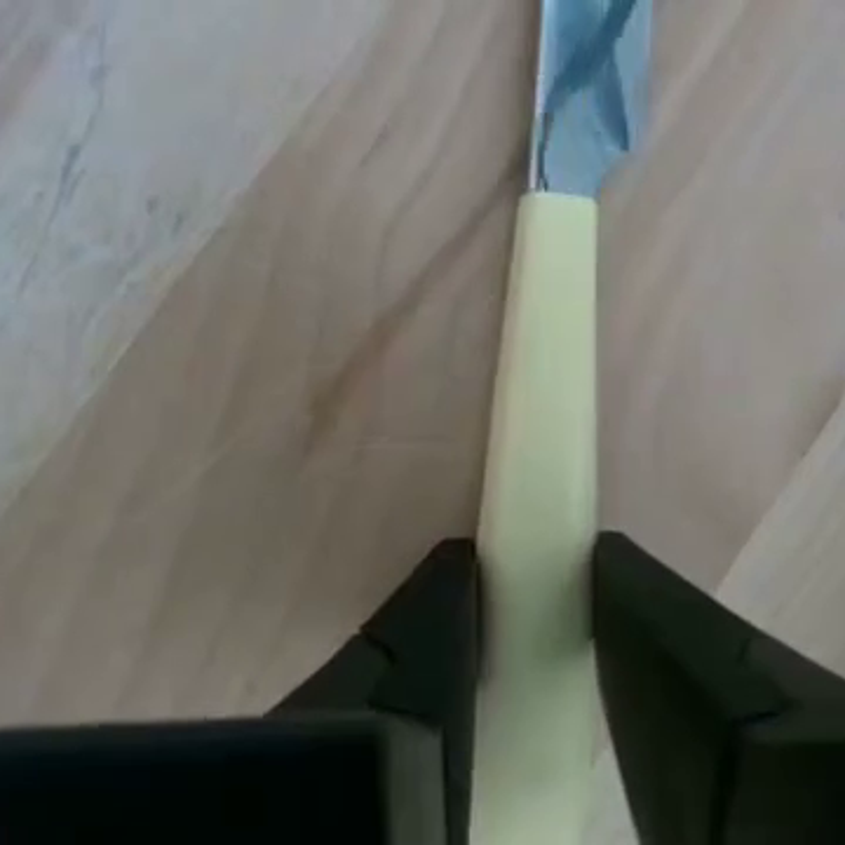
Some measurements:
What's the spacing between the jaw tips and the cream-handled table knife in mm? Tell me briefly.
9 mm, roughly.
